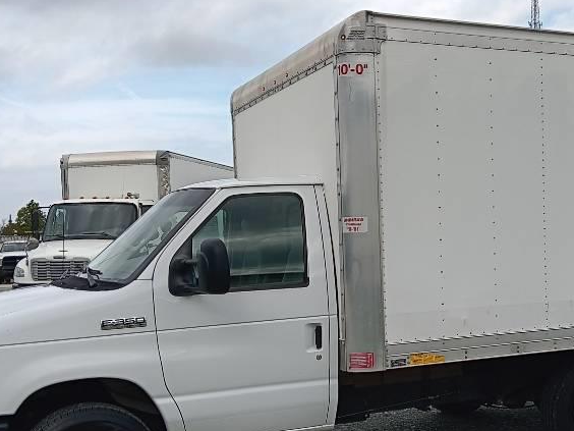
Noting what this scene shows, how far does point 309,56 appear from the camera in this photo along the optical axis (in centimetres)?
625

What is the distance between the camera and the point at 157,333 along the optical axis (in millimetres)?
5553

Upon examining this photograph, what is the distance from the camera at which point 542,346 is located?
20.4 feet

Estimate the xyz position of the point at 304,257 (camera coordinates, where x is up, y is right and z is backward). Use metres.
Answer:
(-0.29, 0.12, -5.87)

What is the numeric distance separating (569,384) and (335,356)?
6.66ft

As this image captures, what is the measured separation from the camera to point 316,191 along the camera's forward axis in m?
5.97

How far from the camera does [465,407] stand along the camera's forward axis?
7994mm

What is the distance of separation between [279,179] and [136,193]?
38.5 feet

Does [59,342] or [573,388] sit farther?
[573,388]

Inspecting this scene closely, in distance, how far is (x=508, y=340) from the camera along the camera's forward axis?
20.0 ft

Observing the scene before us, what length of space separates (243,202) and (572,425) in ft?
10.4

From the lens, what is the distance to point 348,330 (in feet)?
19.0

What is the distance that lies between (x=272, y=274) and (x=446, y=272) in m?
1.23

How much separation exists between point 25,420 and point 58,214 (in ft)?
38.5

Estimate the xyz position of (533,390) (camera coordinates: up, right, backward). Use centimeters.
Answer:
(-143, 202, -678)

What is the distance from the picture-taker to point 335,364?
19.3 feet

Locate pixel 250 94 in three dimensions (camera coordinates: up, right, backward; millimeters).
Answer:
(1029, -299, -7452)

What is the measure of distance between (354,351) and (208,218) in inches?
52.4

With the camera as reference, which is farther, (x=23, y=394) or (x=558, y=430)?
(x=558, y=430)

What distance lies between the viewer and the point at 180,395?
5594 mm
